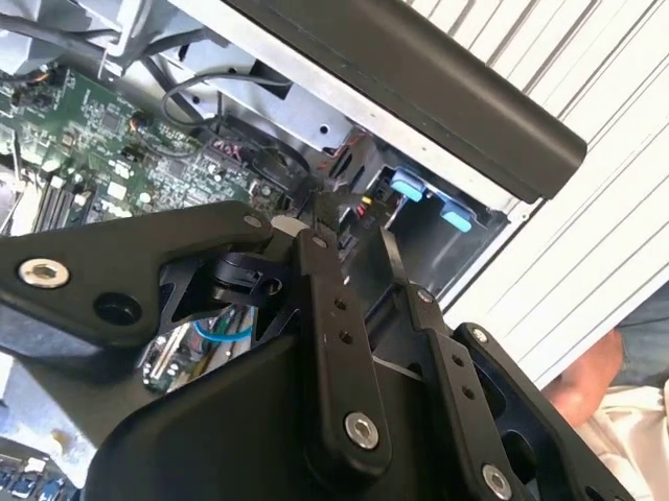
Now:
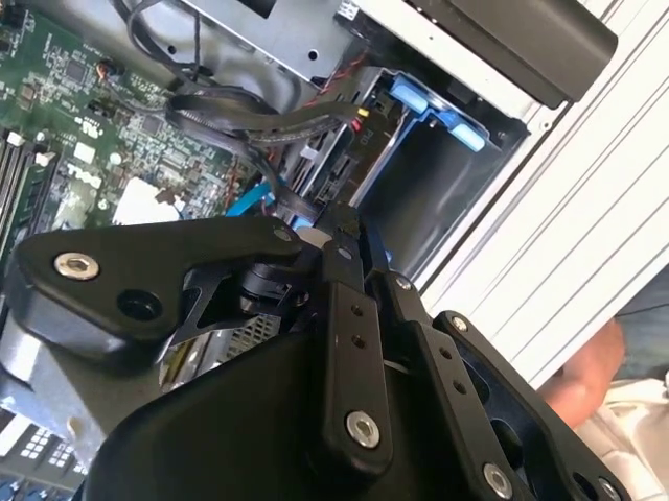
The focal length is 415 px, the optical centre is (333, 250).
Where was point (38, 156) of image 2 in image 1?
[76, 196]
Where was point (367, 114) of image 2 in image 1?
[370, 202]
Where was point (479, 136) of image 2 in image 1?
[466, 220]
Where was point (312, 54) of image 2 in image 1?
[323, 128]
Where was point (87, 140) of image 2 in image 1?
[119, 180]
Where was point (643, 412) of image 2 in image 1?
[637, 418]
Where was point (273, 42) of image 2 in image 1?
[289, 119]
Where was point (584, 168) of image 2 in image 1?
[581, 203]
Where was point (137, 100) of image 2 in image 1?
[164, 146]
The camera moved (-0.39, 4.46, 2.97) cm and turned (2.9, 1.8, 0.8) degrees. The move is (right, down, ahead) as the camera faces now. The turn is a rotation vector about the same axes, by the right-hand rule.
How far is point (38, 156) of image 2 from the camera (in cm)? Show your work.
Match in image 1: (76, 196)
Lens distortion: small
Corrected for the turn = (76, 196) rotated by (-2.9, -1.8, -0.8) degrees = (58, 220)
Shift in y = 220 − 156 = 64 px
Pixels from centre = 220 − 250 = -30 px
Depth = (focal length × move down − pixels from centre × move ahead) ÷ shift = (415 × 4.46 − (-30) × 2.97) ÷ 64 = (1850.9 − (-89.1)) ÷ 64 = 1940 ÷ 64 = 30.3 cm
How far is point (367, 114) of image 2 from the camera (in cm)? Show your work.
Match in image 1: (370, 202)
Lens distortion: small
Corrected for the turn = (370, 202) rotated by (-2.9, -1.8, -0.8) degrees = (356, 223)
Shift in y = 223 − 114 = 109 px
Pixels from centre = 223 − 250 = -27 px
Depth = (focal length × move down − pixels from centre × move ahead) ÷ shift = (415 × 4.46 − (-27) × 2.97) ÷ 109 = (1850.9 − (-80.19)) ÷ 109 = 1931.09 ÷ 109 = 17.7 cm
